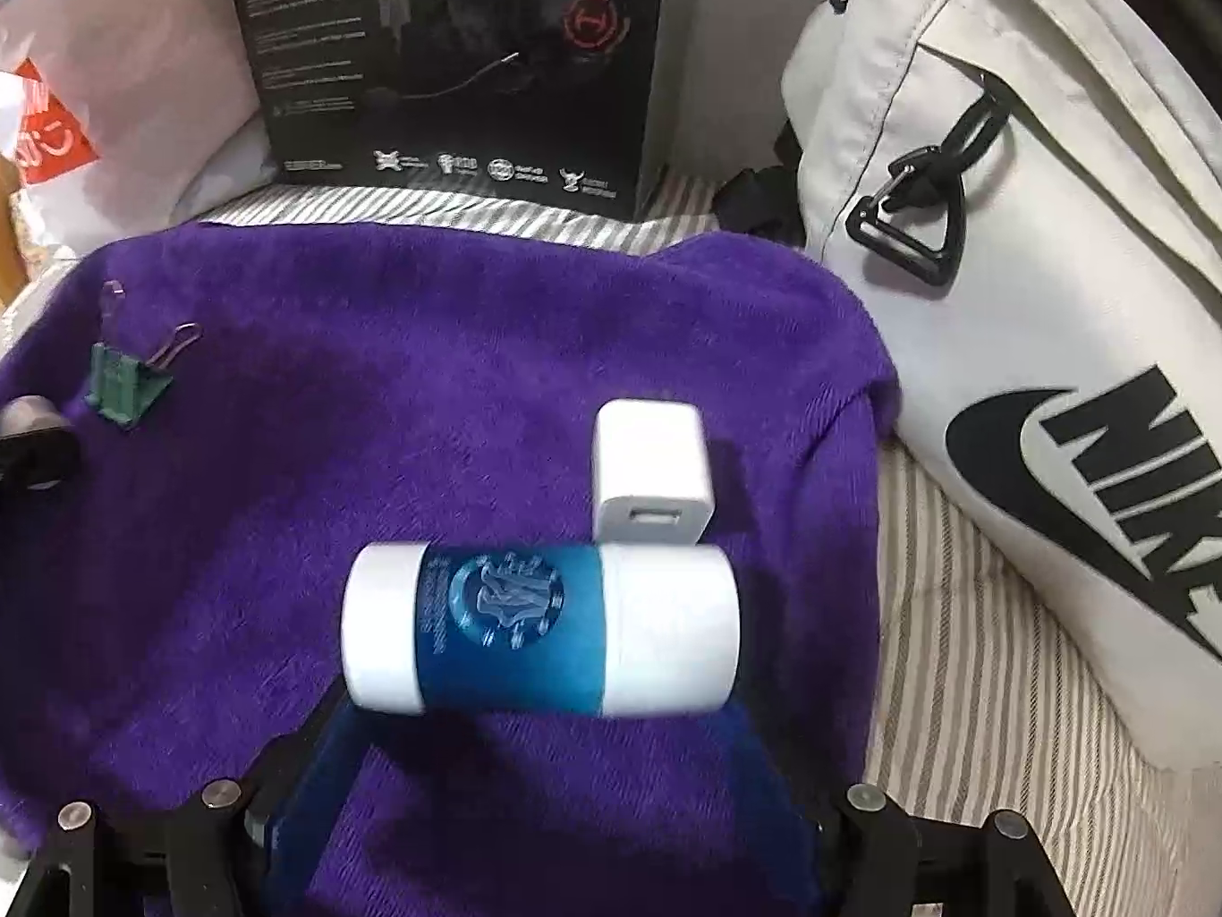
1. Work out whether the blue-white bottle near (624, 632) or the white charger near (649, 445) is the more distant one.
The white charger.
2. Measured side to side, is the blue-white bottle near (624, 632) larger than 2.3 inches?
No
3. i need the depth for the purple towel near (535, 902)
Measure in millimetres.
About 103 millimetres from the camera.
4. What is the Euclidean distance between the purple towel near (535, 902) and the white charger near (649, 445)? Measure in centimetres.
It's about 10.8 centimetres.
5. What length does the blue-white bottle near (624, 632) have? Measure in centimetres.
Maybe 7.5 centimetres.
